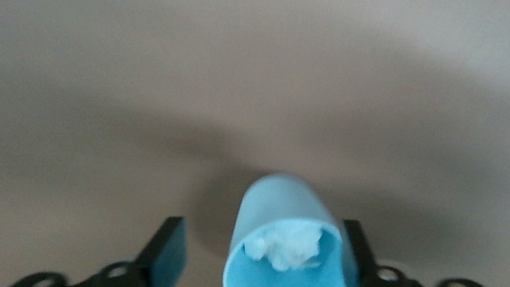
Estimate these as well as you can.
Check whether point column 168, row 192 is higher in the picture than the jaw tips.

yes

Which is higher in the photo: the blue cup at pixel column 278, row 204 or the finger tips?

the blue cup at pixel column 278, row 204

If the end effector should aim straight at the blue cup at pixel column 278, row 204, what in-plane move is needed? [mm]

6 to the right / 0 up

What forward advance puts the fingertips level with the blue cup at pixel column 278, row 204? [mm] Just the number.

55

